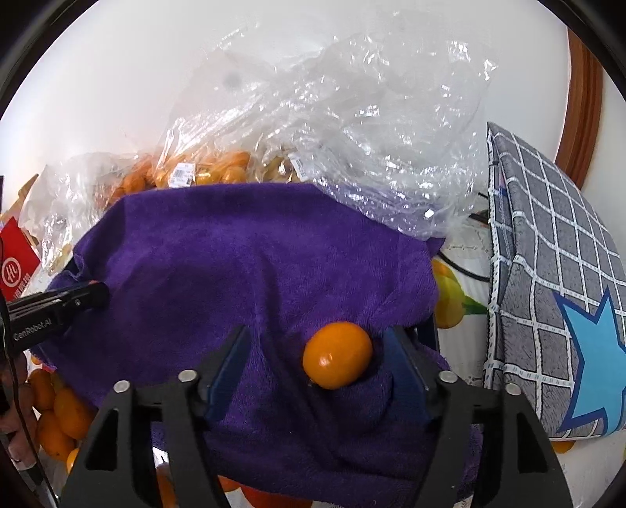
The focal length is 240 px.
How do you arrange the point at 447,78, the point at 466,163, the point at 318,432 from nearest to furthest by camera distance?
the point at 318,432
the point at 447,78
the point at 466,163

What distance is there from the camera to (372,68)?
0.15 metres

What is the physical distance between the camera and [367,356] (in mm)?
112

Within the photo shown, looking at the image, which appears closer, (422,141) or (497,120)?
(422,141)

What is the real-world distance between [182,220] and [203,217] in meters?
0.03

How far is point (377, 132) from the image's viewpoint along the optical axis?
193mm

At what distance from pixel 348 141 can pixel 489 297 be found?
0.591ft

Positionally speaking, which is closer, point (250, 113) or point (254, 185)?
point (254, 185)

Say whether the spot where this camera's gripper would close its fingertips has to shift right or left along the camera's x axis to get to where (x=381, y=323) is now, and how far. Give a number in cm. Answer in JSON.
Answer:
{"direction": "right", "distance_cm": 3.5}

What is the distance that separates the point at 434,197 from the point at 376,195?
45mm

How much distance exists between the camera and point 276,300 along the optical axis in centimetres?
15.6

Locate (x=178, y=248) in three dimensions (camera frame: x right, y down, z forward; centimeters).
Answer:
(-13.0, -1.7, 20.0)

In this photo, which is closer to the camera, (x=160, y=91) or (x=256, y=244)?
(x=256, y=244)

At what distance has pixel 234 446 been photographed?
90 millimetres

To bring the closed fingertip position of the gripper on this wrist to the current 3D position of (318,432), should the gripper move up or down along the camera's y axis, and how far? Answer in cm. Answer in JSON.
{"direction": "down", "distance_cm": 4.3}

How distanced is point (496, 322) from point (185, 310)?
213mm

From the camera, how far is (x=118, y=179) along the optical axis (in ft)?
0.87

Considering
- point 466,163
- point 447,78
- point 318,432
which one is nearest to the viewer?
point 318,432

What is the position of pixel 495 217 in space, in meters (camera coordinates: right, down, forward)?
(0.158, -0.044, 0.170)

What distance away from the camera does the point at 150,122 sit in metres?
0.31

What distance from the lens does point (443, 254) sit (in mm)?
191

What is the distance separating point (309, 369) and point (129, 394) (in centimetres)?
8.4

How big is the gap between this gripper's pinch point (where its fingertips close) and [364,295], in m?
0.04

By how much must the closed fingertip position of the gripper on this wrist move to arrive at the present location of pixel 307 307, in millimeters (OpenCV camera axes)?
(-8, -10, 25)

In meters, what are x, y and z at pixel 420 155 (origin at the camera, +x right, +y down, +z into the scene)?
(0.087, -0.094, 0.176)

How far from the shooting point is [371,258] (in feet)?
0.58

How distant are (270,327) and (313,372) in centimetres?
4.2
